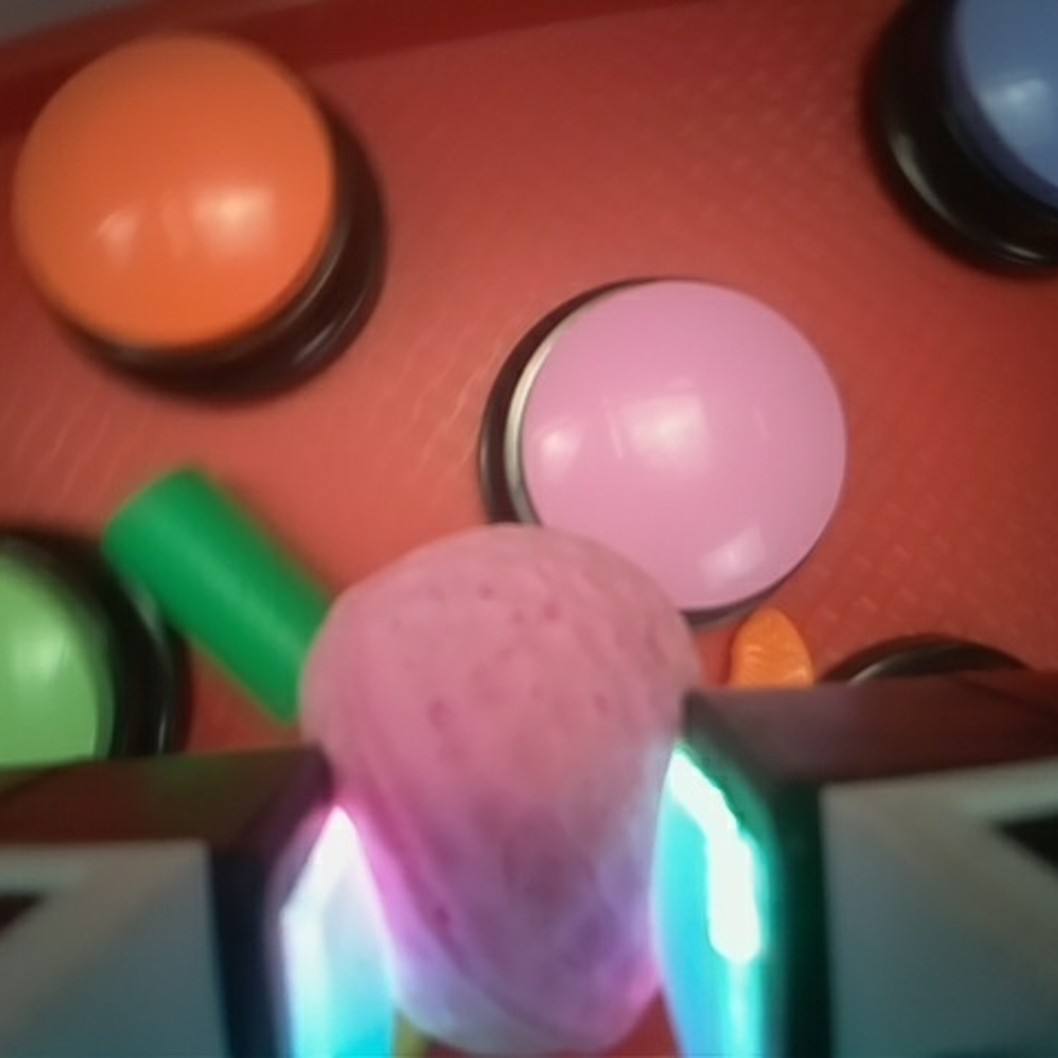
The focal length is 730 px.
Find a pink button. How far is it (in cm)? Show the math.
Pixel: (677, 437)
Endpoints: (536, 352), (830, 517)
Size in the image = sqrt((830 - 536)^2 + (517 - 352)^2) = 337 px
Real size: about 7.4 cm
Distance from the camera = focal length * real size / size in the image = 730 * 7.4 / 337 = 16.0 cm
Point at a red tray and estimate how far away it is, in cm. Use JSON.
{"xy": [508, 179], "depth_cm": 18.7}
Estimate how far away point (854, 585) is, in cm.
19.2
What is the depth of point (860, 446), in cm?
19.2
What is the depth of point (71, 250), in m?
0.148
